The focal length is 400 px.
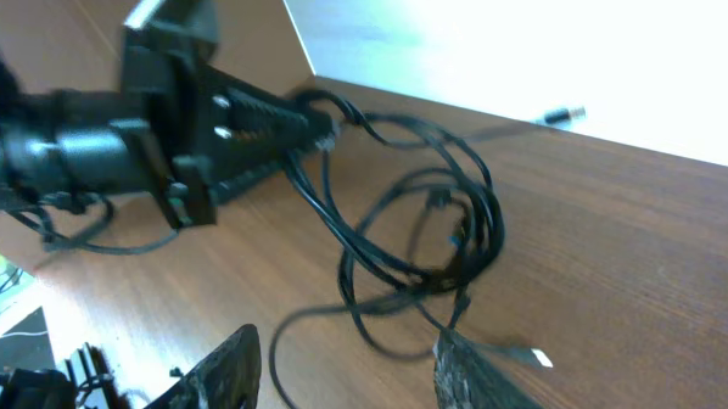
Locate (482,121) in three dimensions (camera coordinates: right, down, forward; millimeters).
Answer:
(218, -154, 735)

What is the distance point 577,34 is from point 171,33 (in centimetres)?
54.6

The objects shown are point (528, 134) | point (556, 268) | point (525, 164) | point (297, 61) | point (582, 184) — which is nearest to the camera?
point (556, 268)

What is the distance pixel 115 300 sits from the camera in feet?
2.161

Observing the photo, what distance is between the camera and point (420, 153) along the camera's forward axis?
71.8cm

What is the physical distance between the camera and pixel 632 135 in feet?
1.914

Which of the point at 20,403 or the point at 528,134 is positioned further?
the point at 528,134

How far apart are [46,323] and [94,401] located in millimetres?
278

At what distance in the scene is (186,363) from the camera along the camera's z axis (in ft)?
1.730

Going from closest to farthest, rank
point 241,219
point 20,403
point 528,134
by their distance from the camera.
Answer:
point 20,403, point 528,134, point 241,219

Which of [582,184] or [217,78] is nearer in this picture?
[217,78]

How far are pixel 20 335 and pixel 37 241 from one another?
1.585 meters

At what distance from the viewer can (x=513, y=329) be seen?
0.444 m

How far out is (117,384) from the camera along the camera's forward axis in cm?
53.3

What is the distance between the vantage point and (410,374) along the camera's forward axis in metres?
0.438

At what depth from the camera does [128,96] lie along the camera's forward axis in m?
0.169

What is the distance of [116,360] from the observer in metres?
0.564

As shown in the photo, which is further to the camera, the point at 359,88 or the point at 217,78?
the point at 359,88

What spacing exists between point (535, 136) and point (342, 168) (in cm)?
34.0

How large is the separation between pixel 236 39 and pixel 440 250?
71.9cm

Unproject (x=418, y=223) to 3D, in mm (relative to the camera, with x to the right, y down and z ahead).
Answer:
(81, 28, 598)

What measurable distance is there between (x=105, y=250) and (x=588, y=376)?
839 mm

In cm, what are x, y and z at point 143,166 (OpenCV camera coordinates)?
(-10.4, -1.8, 18.1)
